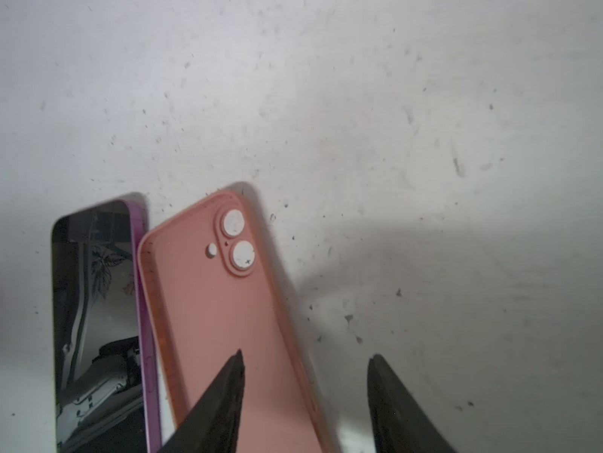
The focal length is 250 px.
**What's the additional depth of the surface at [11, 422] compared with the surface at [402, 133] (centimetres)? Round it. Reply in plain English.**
by 6 cm

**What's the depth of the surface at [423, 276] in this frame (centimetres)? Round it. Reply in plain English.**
Approximately 11 cm.

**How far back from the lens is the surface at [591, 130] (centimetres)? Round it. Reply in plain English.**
Somewhere near 10 cm.

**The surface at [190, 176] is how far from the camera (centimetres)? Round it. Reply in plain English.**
I'd estimate 15 cm.

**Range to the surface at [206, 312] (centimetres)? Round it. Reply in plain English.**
I'd say 14 cm.

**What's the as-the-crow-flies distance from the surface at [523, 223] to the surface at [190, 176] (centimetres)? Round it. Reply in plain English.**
It comes to 17 cm.

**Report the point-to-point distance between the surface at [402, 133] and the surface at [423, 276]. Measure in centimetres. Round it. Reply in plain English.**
That's roughly 6 cm.

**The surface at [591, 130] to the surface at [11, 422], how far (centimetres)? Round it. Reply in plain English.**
Roughly 36 cm.

